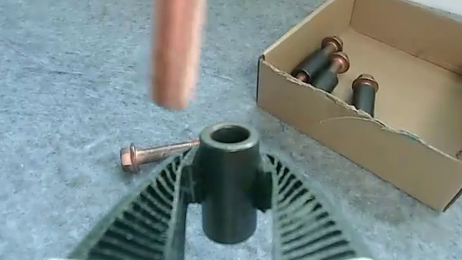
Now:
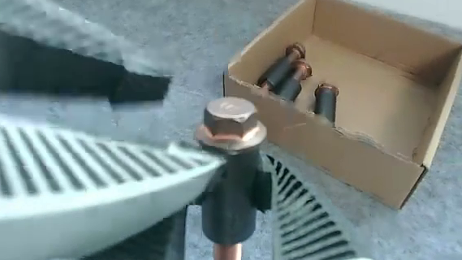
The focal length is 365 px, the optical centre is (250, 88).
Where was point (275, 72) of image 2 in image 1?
[311, 64]
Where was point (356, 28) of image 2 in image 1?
[398, 21]
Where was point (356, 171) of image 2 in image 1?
[397, 169]
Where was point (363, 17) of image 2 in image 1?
[406, 10]
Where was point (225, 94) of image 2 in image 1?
[258, 85]
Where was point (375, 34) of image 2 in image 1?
[419, 29]
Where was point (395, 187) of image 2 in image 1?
[439, 188]
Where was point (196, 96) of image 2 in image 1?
[229, 85]
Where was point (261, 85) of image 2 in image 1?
[295, 77]
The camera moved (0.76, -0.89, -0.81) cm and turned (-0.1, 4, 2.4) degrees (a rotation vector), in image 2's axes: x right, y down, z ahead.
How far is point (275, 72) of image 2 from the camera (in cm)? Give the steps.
Match in image 1: (311, 64)
Lens distortion: small
With the camera's turn undone = (311, 64) rotated by (0.1, -4, -2.4) degrees = (284, 62)
Parallax in y = 62 - 72 = -10 px
Pixels from centre = 62 - 88 = -26 px
Depth = (focal length × move down - pixels from centre × move ahead) / parallax = (365 × (-0.89) - (-26) × (-0.81)) / (-10) = (-324.85 - 21.06) / (-10) = -345.91 / (-10) = 34.6 cm
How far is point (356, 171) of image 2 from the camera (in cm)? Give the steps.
Match in image 1: (397, 169)
Lens distortion: small
With the camera's turn undone = (397, 169) rotated by (0.1, -4, -2.4) degrees = (371, 161)
Parallax in x = 371 - 356 = 15 px
Pixels from centre = 371 - 250 = 121 px
Depth = (focal length × move right - pixels from centre × move ahead) / parallax = (365 × 0.76 - 121 × (-0.81)) / 15 = (277.4 - (-98.01)) / 15 = 375.41 / 15 = 25.0 cm
